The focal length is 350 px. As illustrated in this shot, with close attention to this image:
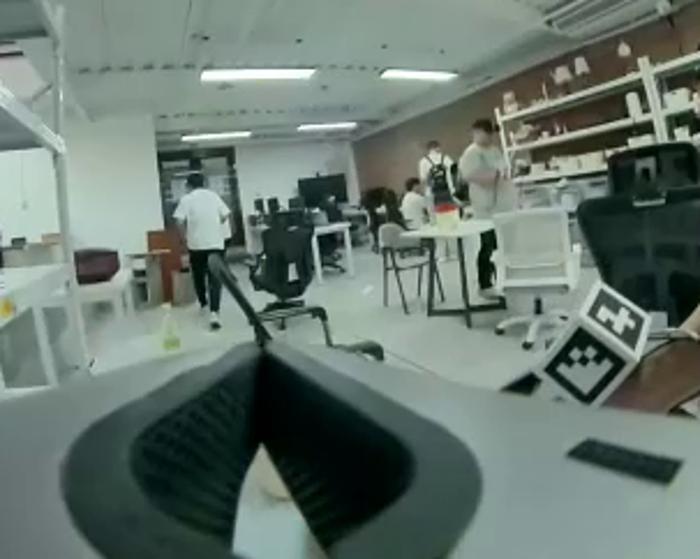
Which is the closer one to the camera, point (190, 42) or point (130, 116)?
point (190, 42)

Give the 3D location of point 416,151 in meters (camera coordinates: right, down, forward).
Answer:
(1.085, -1.893, 5.188)

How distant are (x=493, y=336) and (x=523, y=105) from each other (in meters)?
3.281

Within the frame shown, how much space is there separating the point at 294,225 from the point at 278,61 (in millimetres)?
2073

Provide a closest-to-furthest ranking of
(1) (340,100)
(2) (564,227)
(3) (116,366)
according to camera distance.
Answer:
(3) (116,366)
(2) (564,227)
(1) (340,100)

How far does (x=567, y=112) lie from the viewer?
154.69 inches

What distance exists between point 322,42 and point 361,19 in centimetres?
56.4

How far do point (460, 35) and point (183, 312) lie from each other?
15.363 feet

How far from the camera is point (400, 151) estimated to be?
5.251 metres

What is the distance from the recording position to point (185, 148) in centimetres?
408.9

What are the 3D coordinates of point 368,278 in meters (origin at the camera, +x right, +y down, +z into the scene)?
(0.237, -0.011, 4.627)

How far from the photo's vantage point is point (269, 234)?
116.96 inches

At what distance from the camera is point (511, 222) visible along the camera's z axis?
2186mm

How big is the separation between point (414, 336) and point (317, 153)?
3376 mm

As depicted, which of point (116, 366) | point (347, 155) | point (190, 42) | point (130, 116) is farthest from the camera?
point (347, 155)

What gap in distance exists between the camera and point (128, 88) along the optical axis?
3.036m

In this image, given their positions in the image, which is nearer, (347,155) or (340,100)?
(340,100)

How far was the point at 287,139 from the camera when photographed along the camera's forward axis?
477.9cm

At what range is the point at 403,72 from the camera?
363.7cm

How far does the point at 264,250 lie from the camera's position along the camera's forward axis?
3038 millimetres

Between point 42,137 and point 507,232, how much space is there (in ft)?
7.914

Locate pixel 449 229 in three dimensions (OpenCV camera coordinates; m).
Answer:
(0.749, -0.348, 2.673)

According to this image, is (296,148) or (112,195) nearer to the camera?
(112,195)
